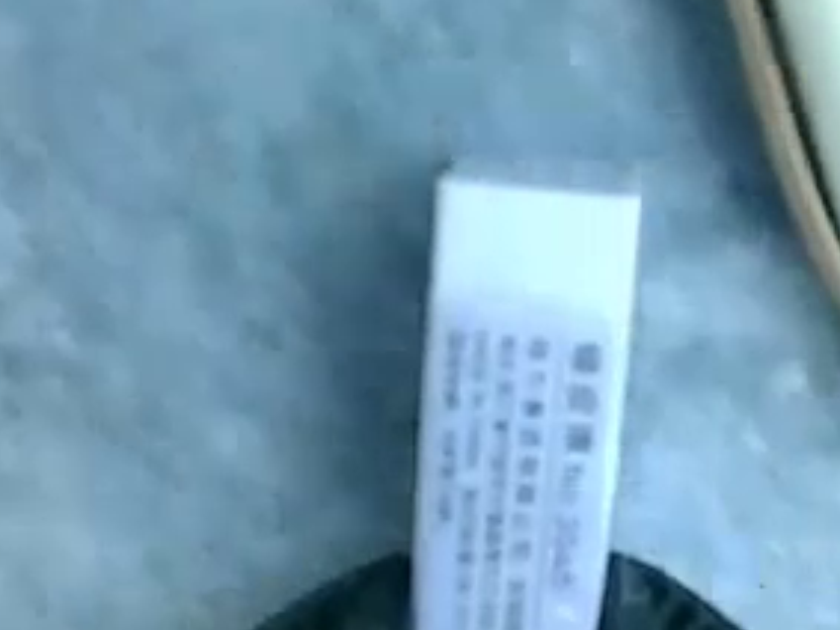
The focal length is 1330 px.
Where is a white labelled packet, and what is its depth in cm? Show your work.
Pixel: (529, 337)
Edges: (413, 511), (608, 527)
Size in pixels = √((608 - 413)² + (527 - 511)²) = 196 px
Physical size ≈ 1.6 cm
Depth = focal length × physical size / size in pixels = 1330 × 1.6 / 196 = 10.9 cm
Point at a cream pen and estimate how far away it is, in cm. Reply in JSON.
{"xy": [835, 28], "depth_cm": 10.0}
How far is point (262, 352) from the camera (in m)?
0.116
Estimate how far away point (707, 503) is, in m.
0.120
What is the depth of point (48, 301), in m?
0.114
